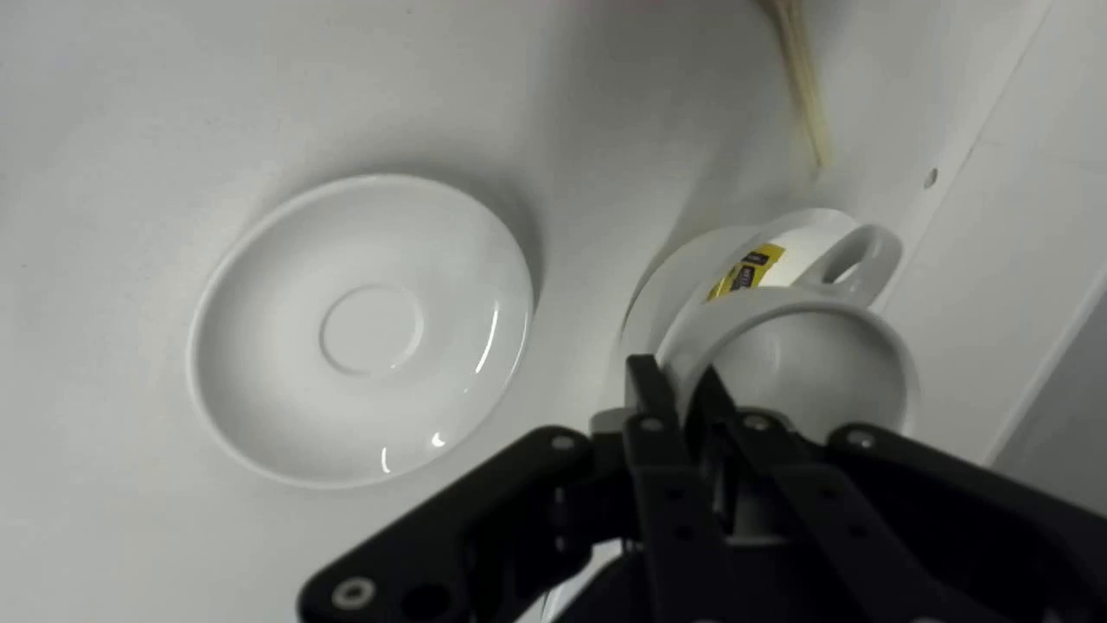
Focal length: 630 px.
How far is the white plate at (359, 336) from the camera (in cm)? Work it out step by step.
Real size ~ 12.0 cm
Opposite edges: (225, 445), (495, 217)
Size in the image = sqrt((495 - 225)**2 + (445 - 217)**2) = 353 px
Distance = focal length * real size / size in the image = 630 * 12.0 / 353 = 21.4 cm
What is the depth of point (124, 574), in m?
0.226
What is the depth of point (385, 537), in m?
0.094
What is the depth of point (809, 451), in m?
0.123
